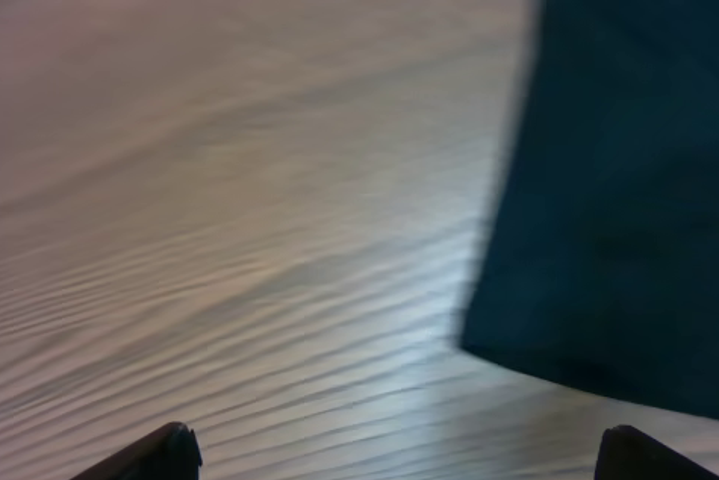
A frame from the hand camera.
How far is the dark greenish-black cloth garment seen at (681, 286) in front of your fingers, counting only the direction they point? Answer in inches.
~4.6 in

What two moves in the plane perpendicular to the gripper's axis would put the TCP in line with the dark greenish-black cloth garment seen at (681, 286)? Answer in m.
right 0.121 m / down 0.022 m

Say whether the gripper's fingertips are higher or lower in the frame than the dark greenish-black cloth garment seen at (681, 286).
lower

